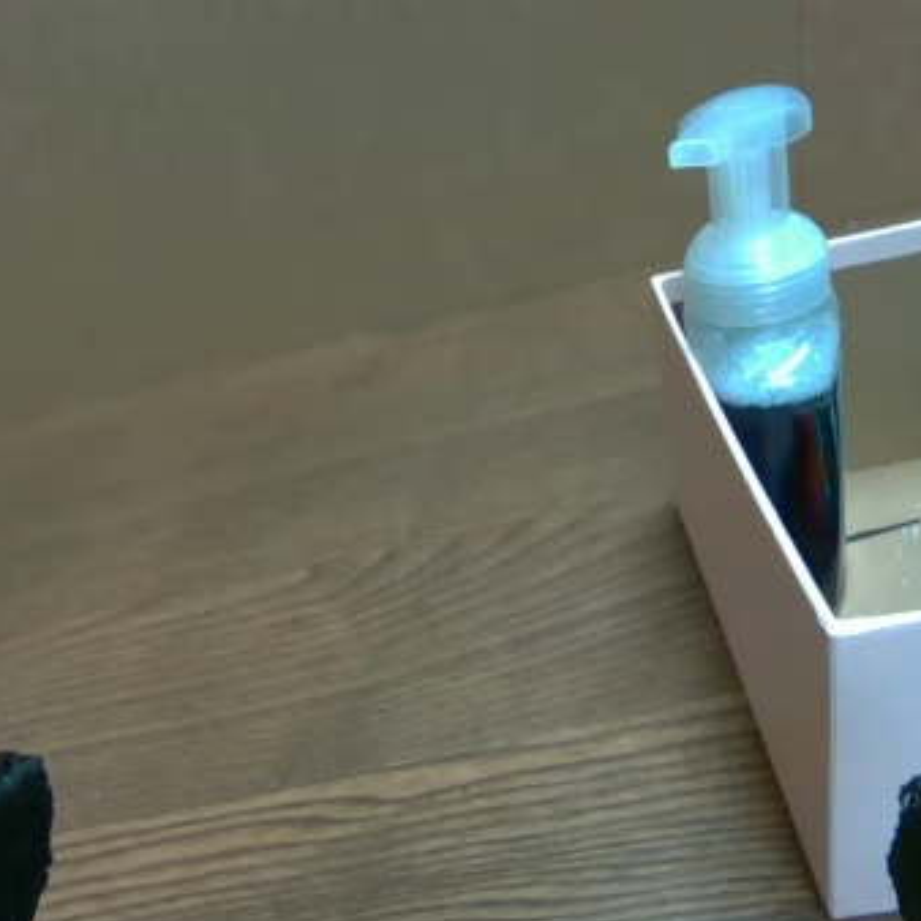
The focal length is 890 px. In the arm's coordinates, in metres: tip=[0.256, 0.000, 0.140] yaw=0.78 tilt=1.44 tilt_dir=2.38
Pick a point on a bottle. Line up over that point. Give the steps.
Bottle: pixel (761, 325)
Where the gripper would land: below the image
Error right in the image ≈ 0.078 m
Error up in the image ≈ 0.179 m
Image right, in the arm's axes = (cos(yaw), sin(yaw)) = (cos(0.78), sin(0.78)) = (0.711, 0.703)
Image up, in the arm's axes = (-sin(yaw), cos(yaw)) = (-0.703, 0.711)
Move = error right × image right + error up × image up = 0.078 × (0.711, 0.703) + 0.179 × (-0.703, 0.711) = (-0.070, 0.182) m
Goal = tip + move = (0.256, 0.000) + (-0.070, 0.182) = (0.186, 0.182) m
Length of the move = √((-0.070)² + 0.182²) = 0.195 m
Lined up before the move (within 0.02 m)? 0.195 ≥ 0.02, so no
